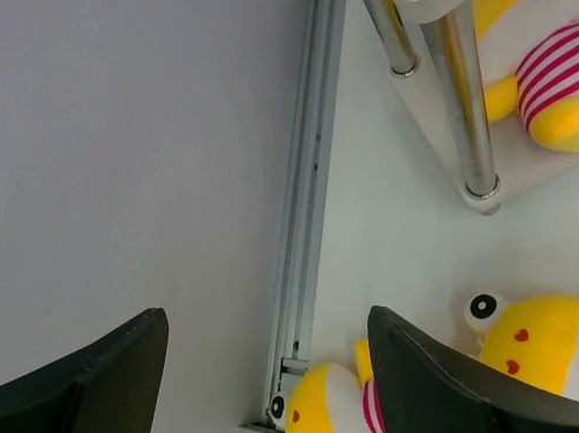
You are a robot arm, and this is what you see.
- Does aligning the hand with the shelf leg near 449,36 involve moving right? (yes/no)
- Yes
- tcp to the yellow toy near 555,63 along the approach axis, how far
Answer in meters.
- 0.261 meters forward.
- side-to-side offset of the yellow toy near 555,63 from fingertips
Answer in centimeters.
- Probably 22.2 centimeters to the right.
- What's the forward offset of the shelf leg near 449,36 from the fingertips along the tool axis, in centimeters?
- About 14.2 centimeters.
